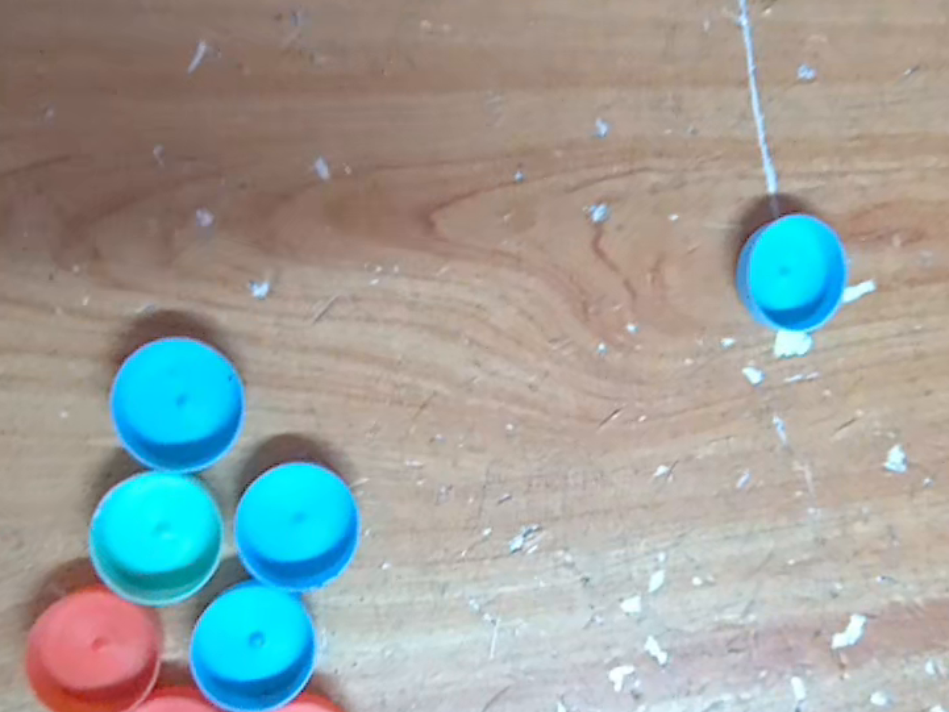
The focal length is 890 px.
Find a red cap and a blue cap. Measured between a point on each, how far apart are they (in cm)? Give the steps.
Red cap: pixel (95, 637), depth ≈ 19.1 cm
Blue cap: pixel (174, 395), depth ≈ 19.1 cm
Difference in the image plane ≈ 5.2 cm
Depth difference = 19.1 - 19.1 = 0.0 cm
Distance = sqrt(difference in the image plane^2 + depth difference^2) = sqrt(5.2^2 + 0.0^2) = 5.2 cm
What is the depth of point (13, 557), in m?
0.188
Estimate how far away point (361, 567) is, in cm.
20.4
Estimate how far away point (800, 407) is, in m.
0.226
